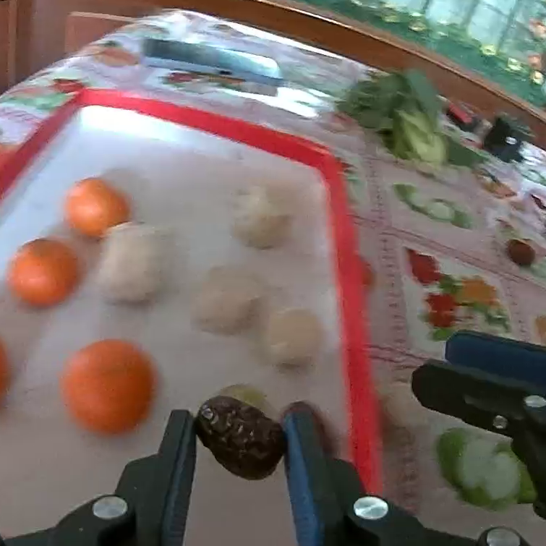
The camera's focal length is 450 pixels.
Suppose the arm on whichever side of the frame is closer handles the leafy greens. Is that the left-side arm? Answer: No.
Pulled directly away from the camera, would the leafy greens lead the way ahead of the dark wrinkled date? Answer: Yes.
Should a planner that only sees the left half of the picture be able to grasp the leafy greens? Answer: No.
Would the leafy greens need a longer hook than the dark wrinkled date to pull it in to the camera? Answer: Yes.
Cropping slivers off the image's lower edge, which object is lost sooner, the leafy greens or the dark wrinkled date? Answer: The dark wrinkled date.
